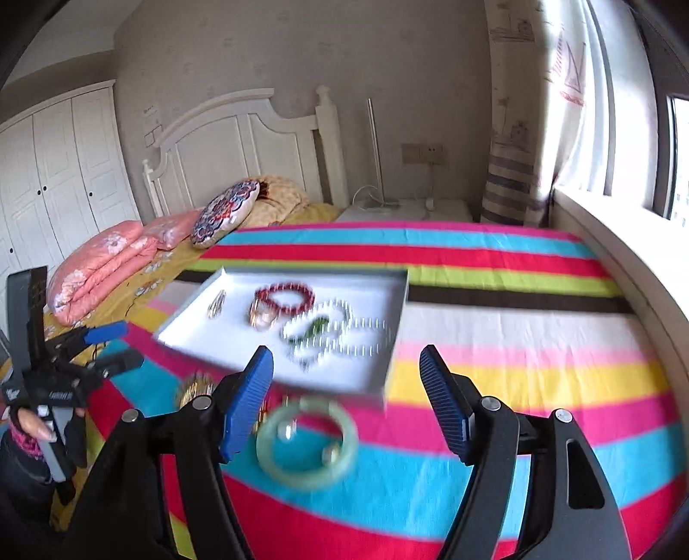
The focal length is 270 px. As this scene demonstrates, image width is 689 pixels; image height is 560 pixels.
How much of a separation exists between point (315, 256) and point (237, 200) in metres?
0.676

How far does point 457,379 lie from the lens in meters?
0.085

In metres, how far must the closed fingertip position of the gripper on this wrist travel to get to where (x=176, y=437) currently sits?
0.090

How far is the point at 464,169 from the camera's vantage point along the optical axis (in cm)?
96.6

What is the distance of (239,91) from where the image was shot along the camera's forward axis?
96.8cm

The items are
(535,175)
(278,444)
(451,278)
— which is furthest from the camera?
(535,175)

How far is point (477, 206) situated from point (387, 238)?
0.791 meters

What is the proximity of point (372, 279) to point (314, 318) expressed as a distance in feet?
0.280

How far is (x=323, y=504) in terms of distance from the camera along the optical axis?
0.136 meters

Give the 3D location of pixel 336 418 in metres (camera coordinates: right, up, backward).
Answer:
(-0.008, -0.100, -0.181)

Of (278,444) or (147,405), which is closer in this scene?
(278,444)

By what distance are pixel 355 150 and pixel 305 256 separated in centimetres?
82.5

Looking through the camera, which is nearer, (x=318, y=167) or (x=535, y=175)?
(x=535, y=175)

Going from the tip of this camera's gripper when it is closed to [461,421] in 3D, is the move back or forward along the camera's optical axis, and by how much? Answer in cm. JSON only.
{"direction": "back", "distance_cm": 6.3}

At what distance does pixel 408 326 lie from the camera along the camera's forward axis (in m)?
0.276

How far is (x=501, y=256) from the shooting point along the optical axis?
0.361 m

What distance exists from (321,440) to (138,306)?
35.19 inches

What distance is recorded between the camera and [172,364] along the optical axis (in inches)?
10.52

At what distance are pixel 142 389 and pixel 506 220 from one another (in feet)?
3.085

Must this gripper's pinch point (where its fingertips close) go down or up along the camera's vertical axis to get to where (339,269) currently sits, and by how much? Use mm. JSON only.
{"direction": "up", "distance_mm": 55}

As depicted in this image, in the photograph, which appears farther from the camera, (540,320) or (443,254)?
(443,254)

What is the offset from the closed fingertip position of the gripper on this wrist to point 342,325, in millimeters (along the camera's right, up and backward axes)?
(-5, -5, -146)

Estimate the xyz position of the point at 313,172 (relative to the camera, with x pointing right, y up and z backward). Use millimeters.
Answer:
(-152, 521, -1147)

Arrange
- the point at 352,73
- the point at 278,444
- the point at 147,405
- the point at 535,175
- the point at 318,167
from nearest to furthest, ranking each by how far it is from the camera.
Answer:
the point at 278,444
the point at 147,405
the point at 535,175
the point at 352,73
the point at 318,167

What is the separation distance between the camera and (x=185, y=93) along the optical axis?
3.537 ft

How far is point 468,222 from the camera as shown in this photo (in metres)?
0.838

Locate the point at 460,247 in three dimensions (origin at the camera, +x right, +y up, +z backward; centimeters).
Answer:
(18.4, 5.9, -39.8)
